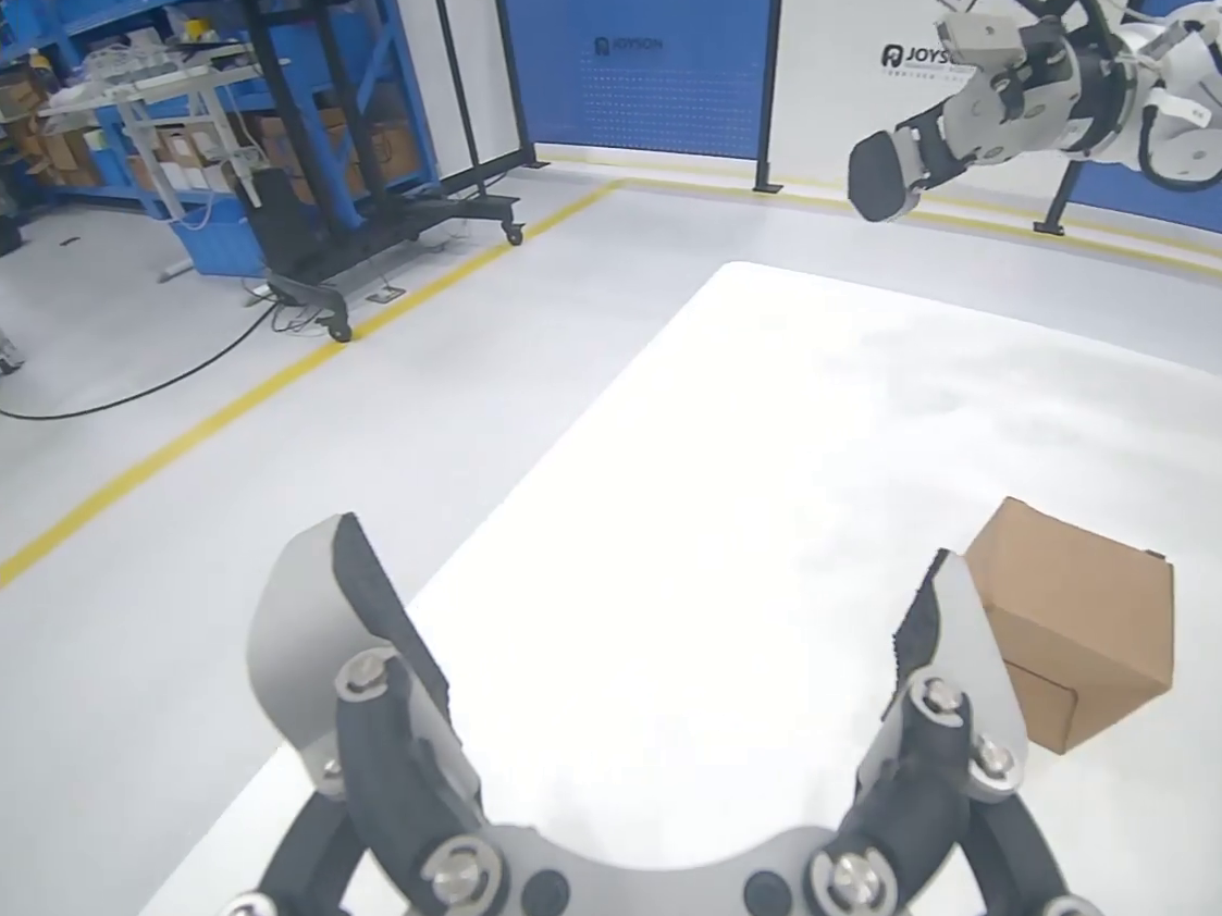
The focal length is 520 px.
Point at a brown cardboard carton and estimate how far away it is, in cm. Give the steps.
Pixel: (1079, 610)
Edges: (1052, 517), (1123, 716)
Apparent span = √((1123 − 1052)² + (716 − 517)²) = 211 px
Actual span ≈ 9.6 cm
Distance = focal length × actual span / apparent span = 520 × 9.6 / 211 = 23.7 cm
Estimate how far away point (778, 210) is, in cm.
265.4
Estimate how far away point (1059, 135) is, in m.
0.301
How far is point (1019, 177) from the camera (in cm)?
235.2
